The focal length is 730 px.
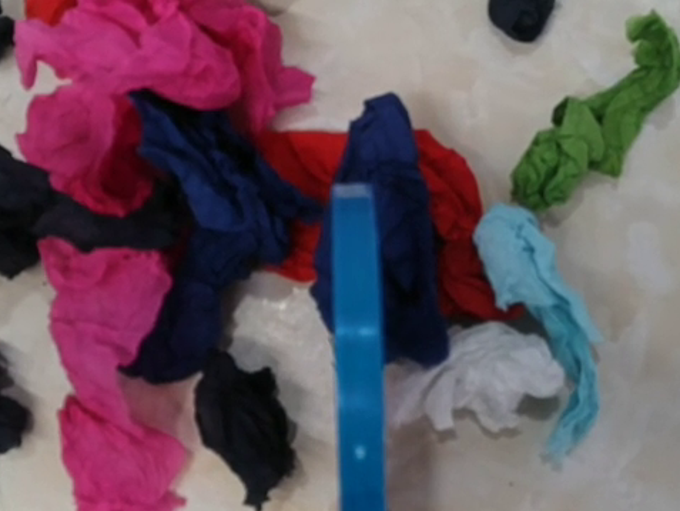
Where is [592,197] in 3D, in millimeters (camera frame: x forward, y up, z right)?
(235, 19, 84)

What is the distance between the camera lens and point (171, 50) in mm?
189

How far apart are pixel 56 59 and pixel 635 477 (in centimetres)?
21.4

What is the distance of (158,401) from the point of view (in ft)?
0.732

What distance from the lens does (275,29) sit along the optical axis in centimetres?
24.3

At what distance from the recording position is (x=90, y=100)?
0.241m

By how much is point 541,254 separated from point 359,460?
4.19 inches

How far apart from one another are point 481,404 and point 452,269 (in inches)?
1.61

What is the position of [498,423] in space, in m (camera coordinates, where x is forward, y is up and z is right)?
(0.207, -0.049, 0.046)

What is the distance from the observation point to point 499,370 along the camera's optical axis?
202 millimetres

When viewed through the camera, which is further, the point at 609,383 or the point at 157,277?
the point at 609,383

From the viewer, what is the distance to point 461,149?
0.242 meters

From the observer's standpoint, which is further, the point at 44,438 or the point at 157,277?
the point at 44,438

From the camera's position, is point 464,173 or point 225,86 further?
point 464,173

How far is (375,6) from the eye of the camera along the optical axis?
258 millimetres

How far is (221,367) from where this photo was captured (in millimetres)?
211

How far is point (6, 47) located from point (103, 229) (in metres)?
0.123

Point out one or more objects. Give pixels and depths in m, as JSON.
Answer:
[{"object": "blue brush", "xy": [358, 428], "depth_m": 0.114}]
